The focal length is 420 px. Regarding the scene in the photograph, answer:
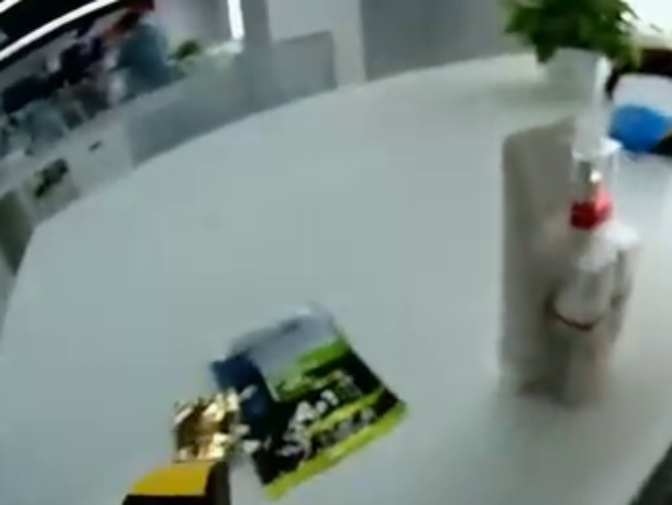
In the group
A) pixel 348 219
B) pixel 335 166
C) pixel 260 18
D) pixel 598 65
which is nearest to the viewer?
pixel 348 219

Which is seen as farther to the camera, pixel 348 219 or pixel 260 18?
pixel 260 18

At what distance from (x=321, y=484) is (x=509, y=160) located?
0.735 feet

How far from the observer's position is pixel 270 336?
0.370m

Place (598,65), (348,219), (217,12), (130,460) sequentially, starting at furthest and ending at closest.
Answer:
1. (217,12)
2. (598,65)
3. (348,219)
4. (130,460)

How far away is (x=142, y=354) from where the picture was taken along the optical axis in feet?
1.292

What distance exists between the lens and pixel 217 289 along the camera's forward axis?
455 mm

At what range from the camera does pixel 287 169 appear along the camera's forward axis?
2.304ft

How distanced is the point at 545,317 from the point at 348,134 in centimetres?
64.8

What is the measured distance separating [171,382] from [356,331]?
180 millimetres

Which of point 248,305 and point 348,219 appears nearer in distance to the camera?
point 248,305

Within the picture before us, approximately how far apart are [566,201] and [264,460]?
0.259 m

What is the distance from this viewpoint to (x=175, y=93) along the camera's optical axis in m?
1.175

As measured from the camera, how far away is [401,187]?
0.562 metres

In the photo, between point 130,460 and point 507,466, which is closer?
point 507,466

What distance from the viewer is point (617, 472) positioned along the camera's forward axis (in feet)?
0.618

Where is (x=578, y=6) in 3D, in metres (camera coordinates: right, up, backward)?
(0.517, 0.604, -0.741)

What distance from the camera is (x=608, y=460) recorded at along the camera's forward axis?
19.7 centimetres

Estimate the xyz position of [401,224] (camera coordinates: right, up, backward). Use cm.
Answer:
(7.6, 3.2, -48.0)

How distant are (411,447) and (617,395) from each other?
0.152 meters

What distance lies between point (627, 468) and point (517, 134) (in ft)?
0.705

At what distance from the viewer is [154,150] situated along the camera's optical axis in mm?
1153

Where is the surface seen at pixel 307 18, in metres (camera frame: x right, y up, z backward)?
(-0.284, 1.528, -2.470)
